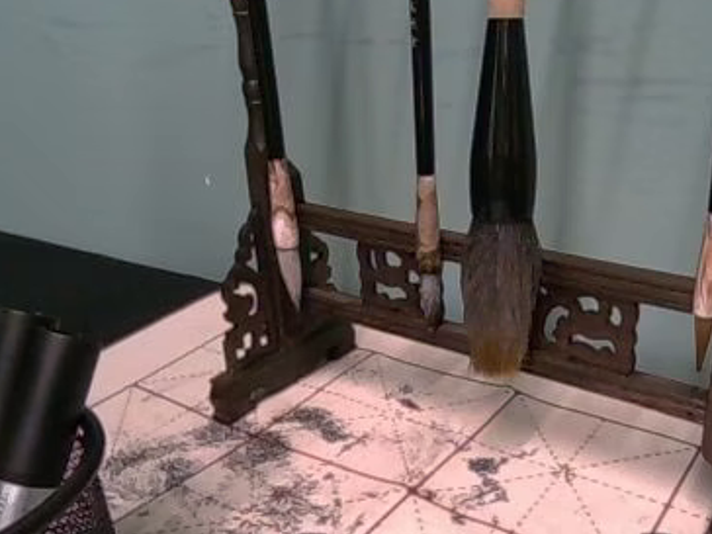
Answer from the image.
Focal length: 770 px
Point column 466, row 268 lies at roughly 30.4 centimeters from the camera.
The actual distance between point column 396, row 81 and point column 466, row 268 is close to 19.0 centimeters.
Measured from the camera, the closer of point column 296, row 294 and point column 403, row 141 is point column 296, row 294.
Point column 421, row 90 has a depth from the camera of 31.0 centimeters.
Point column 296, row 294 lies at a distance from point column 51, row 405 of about 17.2 centimeters.
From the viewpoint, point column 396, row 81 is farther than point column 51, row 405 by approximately 21.9 centimeters.
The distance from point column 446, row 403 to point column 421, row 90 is 17.4 centimeters.
